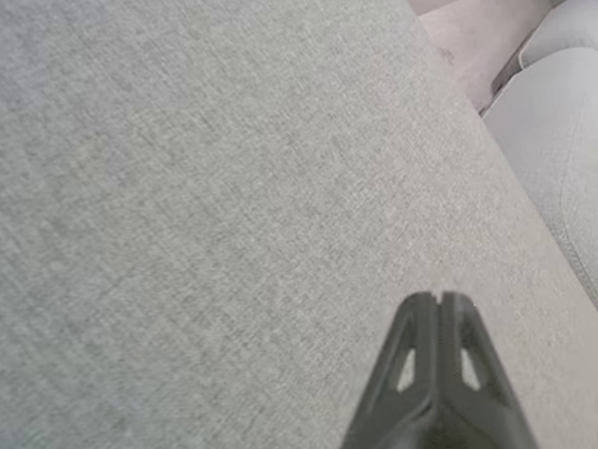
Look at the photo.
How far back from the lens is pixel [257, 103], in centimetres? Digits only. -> 20.5
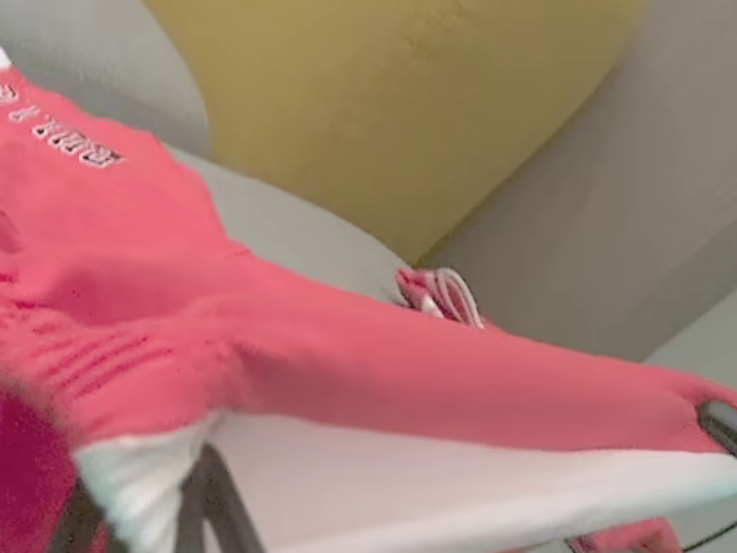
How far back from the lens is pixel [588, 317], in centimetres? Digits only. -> 95.3
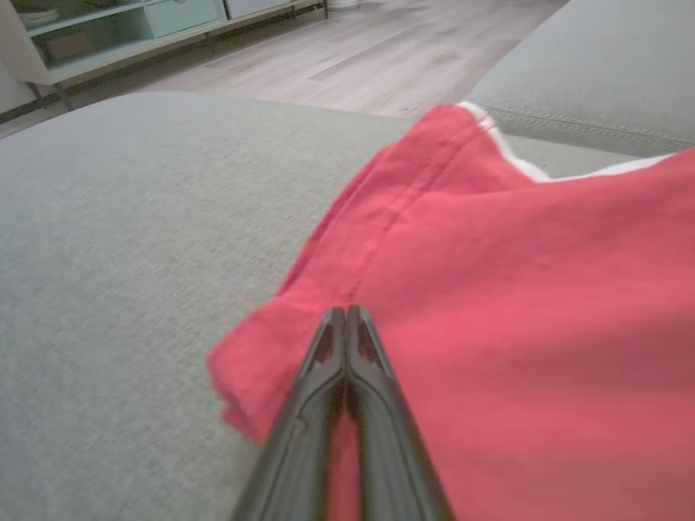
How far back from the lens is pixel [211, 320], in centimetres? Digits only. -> 14.1
